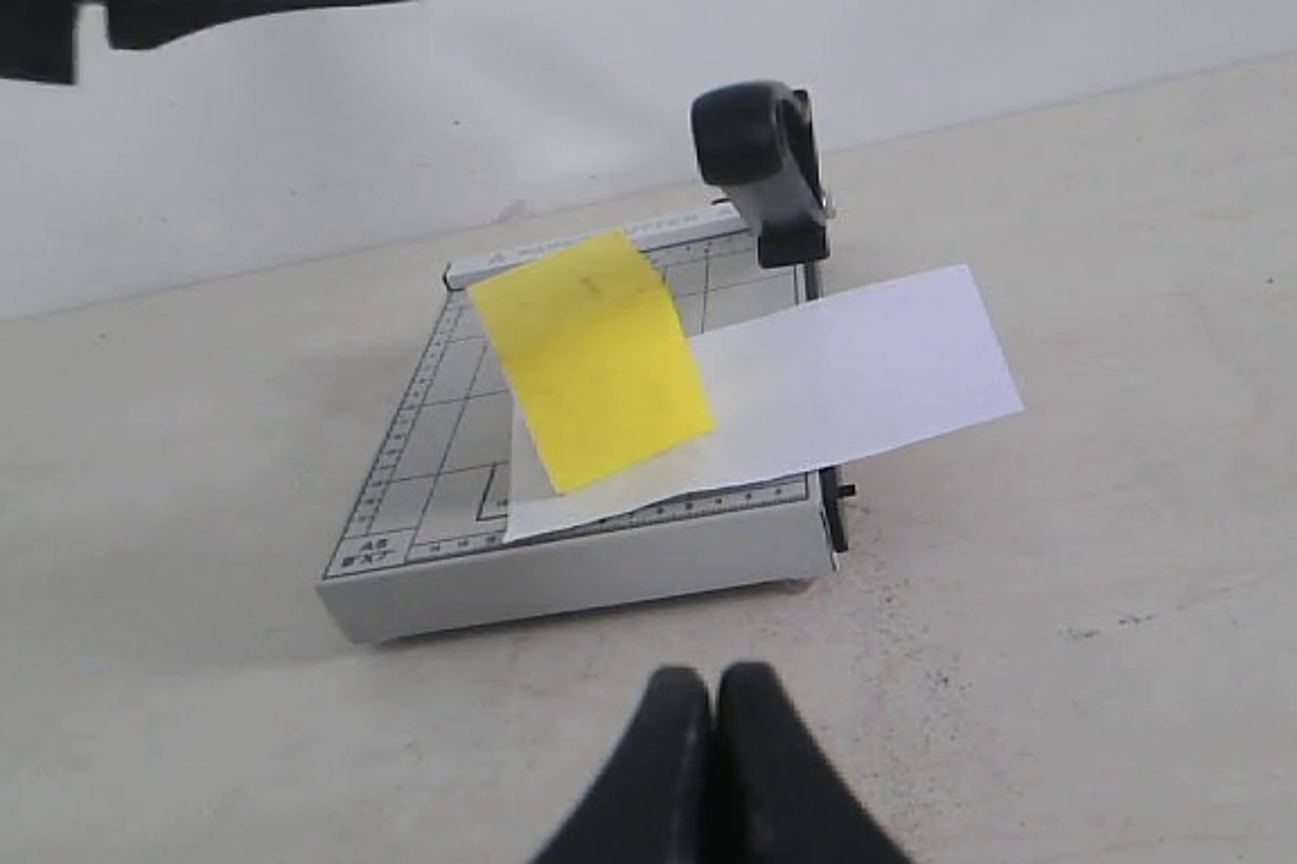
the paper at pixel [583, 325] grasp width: 2.3 in
